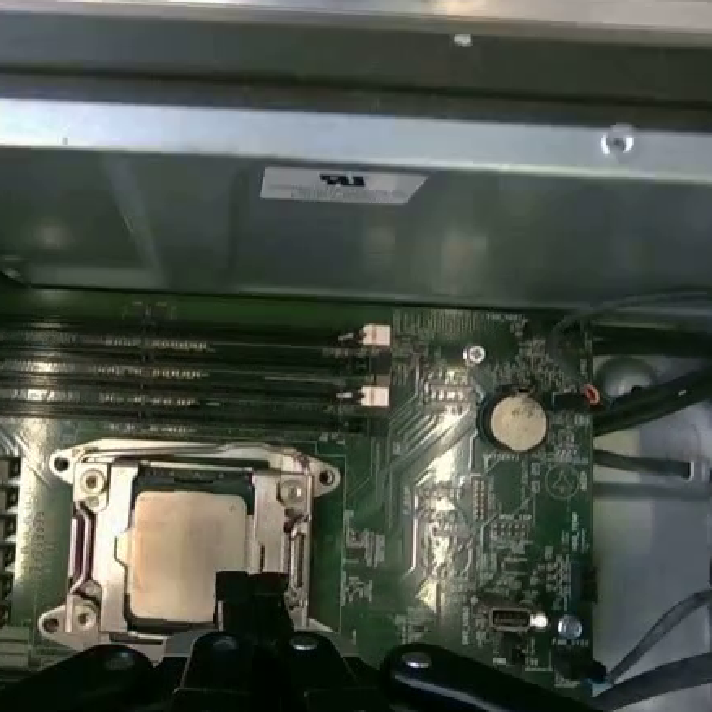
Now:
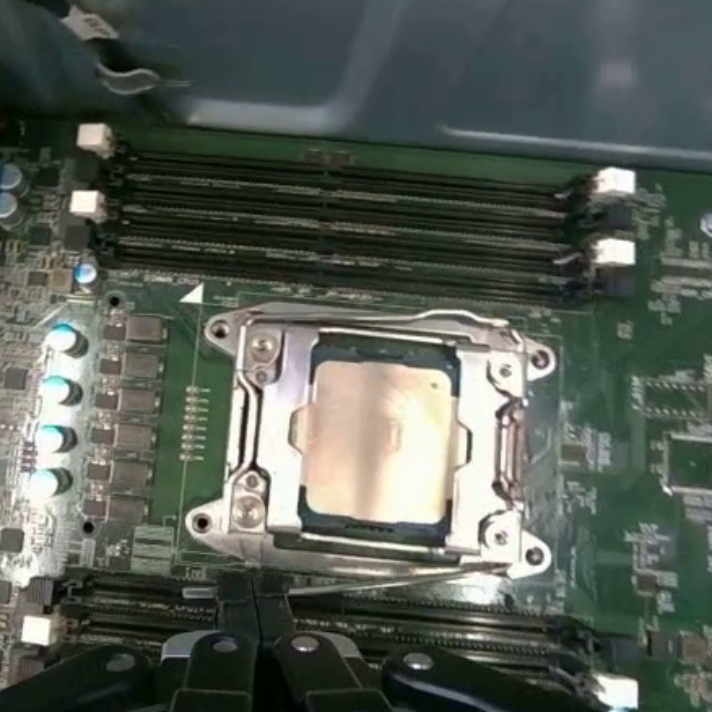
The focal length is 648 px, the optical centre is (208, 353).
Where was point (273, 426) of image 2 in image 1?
[104, 545]
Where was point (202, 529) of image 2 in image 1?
[51, 629]
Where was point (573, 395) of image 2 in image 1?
[355, 505]
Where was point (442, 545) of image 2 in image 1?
hidden
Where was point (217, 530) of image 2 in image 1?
[62, 630]
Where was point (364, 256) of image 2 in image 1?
[180, 395]
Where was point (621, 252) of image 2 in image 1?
[379, 397]
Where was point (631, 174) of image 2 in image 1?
[388, 329]
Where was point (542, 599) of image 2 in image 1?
hidden
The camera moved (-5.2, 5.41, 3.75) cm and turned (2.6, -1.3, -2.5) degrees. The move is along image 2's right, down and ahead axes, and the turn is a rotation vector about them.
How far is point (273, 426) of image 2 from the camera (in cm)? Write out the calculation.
Match in image 1: (104, 545)
Lens distortion: small
With the camera's turn undone = (104, 545) rotated by (-2.6, 1.3, 2.5) degrees = (109, 572)
Parallax in x = 109 - 273 = -164 px
Pixels from centre = 109 - 208 = -99 px
Depth = (focal length · move right - pixels from centre · move ahead) / parallax = (648 · (-5.2) - (-99) · 3.75) / (-164) = (-3369.6 - (-371.25)) / (-164) = -2998.35 / (-164) = 18.3 cm
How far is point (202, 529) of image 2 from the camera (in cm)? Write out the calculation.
Match in image 1: (51, 629)
Lens distortion: small
With the camera's turn undone = (51, 629) rotated by (-2.6, 1.3, 2.5) degrees = (51, 656)
Parallax in x = 51 - 202 = -151 px
Pixels from centre = 51 - 208 = -157 px
Depth = (focal length · move right - pixels from centre · move ahead) / parallax = (648 · (-5.2) - (-157) · 3.75) / (-151) = (-3369.6 - (-588.75)) / (-151) = -2780.85 / (-151) = 18.4 cm
